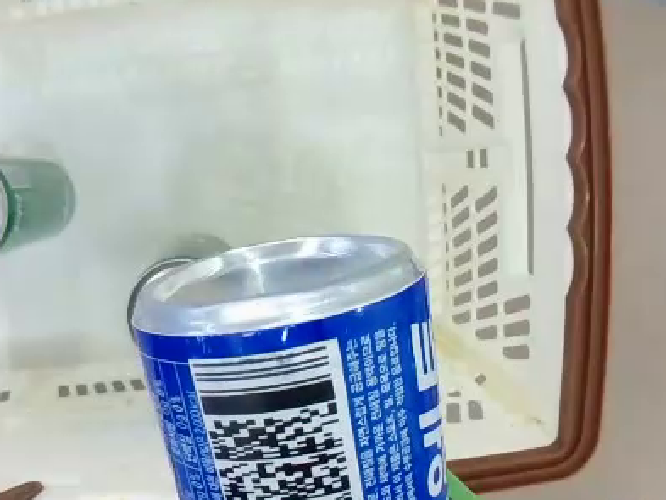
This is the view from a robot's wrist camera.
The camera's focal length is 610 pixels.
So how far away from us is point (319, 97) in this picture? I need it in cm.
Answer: 39.4 centimetres
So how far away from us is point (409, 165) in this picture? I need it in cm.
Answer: 40.8 centimetres
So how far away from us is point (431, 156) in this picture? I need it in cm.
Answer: 38.6 centimetres
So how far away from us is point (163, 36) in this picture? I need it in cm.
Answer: 37.4 centimetres
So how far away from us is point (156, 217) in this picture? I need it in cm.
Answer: 38.7 centimetres
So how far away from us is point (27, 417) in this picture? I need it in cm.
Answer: 29.4 centimetres
